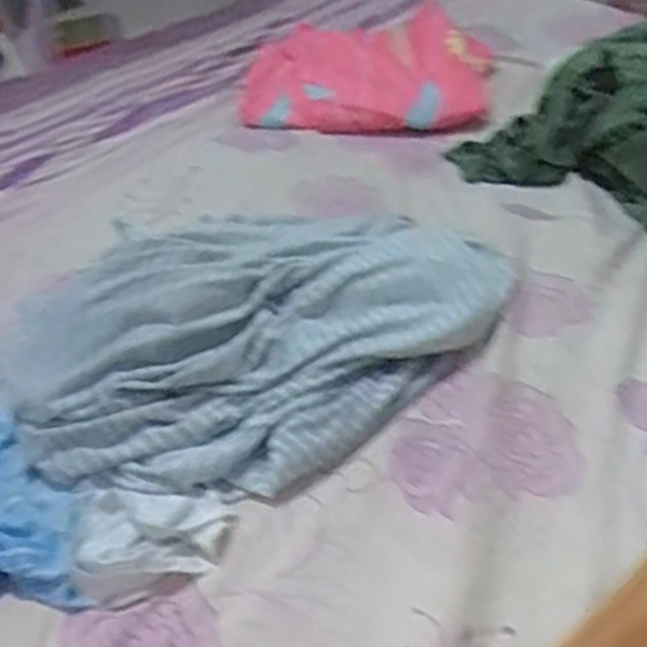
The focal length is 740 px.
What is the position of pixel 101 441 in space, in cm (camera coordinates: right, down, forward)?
(-21.9, 11.6, 73.9)

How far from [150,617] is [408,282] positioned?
16.97 inches

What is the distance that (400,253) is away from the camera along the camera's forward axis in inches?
34.51

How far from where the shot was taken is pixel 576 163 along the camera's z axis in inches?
42.23

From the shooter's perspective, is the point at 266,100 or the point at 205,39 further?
the point at 205,39

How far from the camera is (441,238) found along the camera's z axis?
0.92 m

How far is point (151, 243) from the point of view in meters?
0.81

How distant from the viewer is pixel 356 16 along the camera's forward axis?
5.033 feet

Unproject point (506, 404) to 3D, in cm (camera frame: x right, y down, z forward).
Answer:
(18.9, 8.4, 76.9)

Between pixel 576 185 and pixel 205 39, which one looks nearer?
pixel 576 185

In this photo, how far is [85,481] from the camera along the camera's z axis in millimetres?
747

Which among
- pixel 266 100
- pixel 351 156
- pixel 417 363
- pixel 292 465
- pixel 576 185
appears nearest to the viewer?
pixel 292 465

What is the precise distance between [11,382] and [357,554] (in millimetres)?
431

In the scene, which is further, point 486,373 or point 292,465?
point 486,373

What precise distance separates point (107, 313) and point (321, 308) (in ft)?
0.75

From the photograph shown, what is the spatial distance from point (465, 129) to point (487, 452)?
65.2 cm

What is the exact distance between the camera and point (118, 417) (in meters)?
0.74

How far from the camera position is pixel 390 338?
0.80 metres

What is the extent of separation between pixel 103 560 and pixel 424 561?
28.1 centimetres

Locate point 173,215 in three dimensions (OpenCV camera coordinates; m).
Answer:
(-0.214, -0.154, 1.059)

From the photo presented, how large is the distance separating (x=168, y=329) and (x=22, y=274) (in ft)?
1.26

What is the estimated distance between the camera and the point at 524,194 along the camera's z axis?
107.8 centimetres

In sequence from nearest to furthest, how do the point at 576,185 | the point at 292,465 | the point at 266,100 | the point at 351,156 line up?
the point at 292,465, the point at 576,185, the point at 351,156, the point at 266,100
